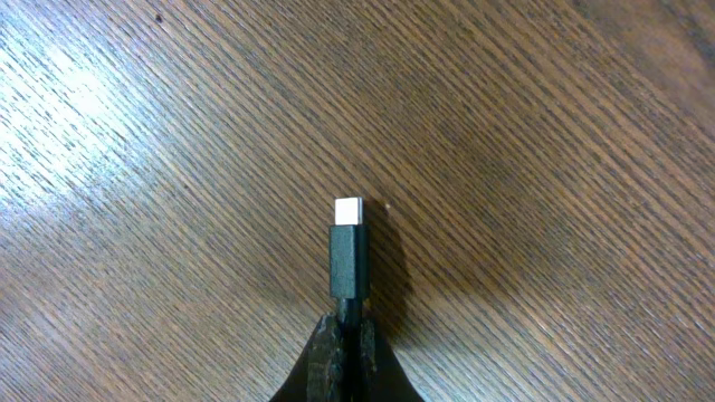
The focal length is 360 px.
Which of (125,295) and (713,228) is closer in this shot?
(713,228)

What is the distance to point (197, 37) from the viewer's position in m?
0.099

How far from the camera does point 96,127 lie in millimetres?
105

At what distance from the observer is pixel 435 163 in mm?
93

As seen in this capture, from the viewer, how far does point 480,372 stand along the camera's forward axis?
3.79 inches

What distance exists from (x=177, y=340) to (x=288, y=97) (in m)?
0.078

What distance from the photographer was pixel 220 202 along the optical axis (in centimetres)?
10.2

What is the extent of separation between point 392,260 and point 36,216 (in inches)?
4.31

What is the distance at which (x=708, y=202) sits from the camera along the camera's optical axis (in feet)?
0.281

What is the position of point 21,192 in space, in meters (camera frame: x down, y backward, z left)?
(-0.002, -0.110, 0.102)

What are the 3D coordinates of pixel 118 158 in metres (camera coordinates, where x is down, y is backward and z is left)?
(-0.012, -0.105, 0.069)

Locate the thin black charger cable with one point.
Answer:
[348,259]

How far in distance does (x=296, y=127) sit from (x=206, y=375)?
7.8cm

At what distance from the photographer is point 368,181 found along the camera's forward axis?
96mm

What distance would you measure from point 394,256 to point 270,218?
1.40 inches

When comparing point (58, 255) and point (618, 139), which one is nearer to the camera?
point (618, 139)

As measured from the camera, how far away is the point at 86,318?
111 millimetres
